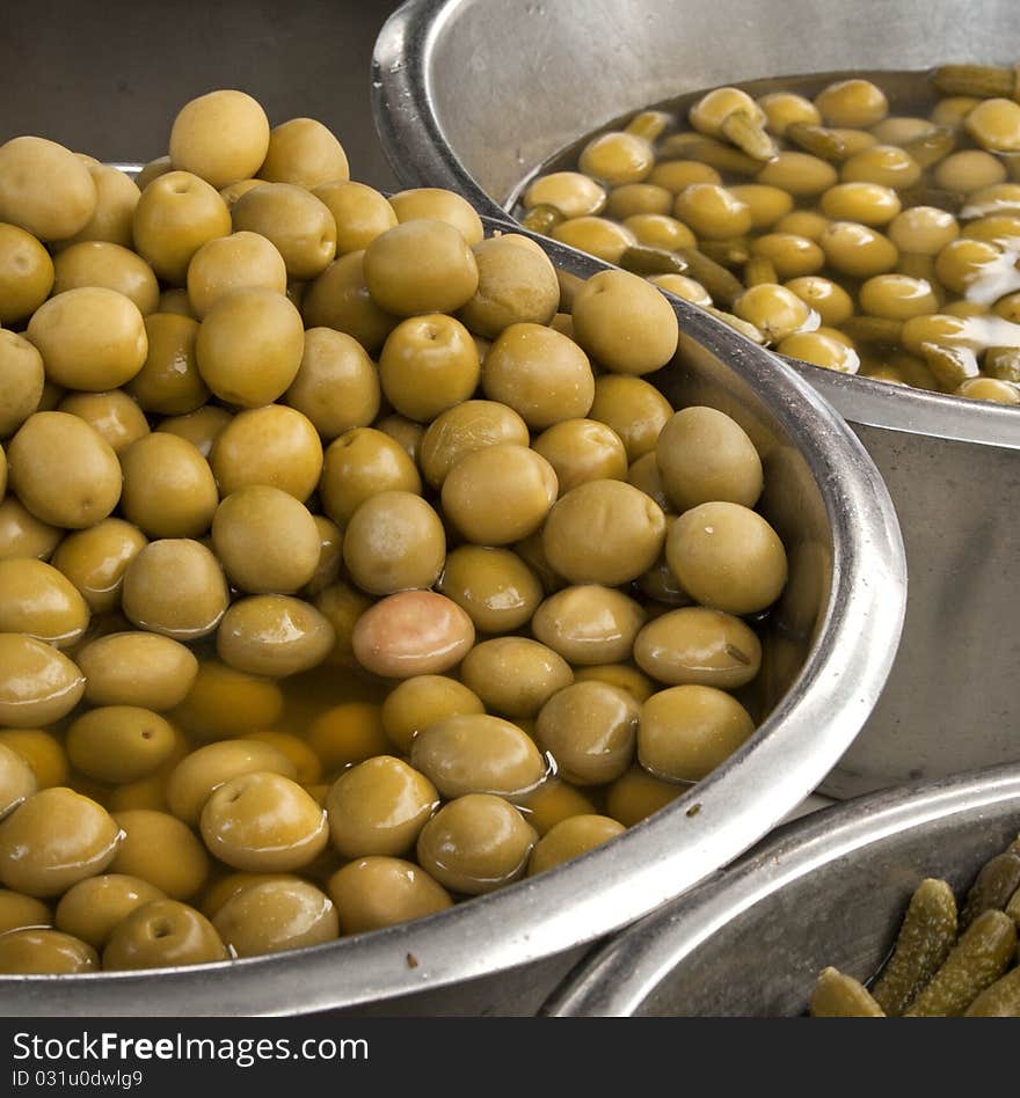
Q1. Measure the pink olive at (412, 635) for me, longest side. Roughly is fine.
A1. 1 inch.

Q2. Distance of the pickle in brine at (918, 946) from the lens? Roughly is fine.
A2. 18 inches.

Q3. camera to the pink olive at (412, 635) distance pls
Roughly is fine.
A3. 18 inches.

